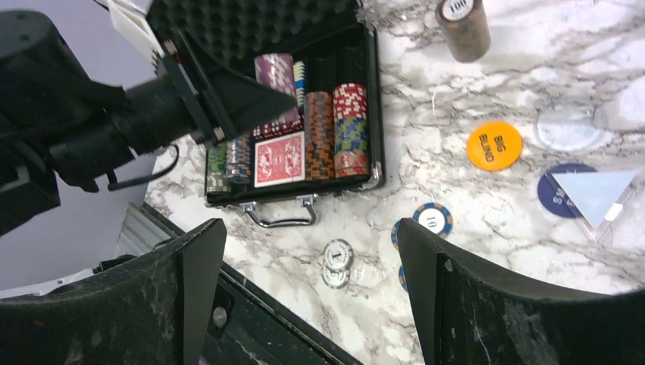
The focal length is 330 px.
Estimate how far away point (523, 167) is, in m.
0.30
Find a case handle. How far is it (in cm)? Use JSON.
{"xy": [294, 222], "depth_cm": 44.1}
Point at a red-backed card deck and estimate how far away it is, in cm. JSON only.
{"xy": [278, 151], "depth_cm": 45.1}
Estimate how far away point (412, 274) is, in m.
0.12
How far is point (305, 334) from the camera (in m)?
0.42
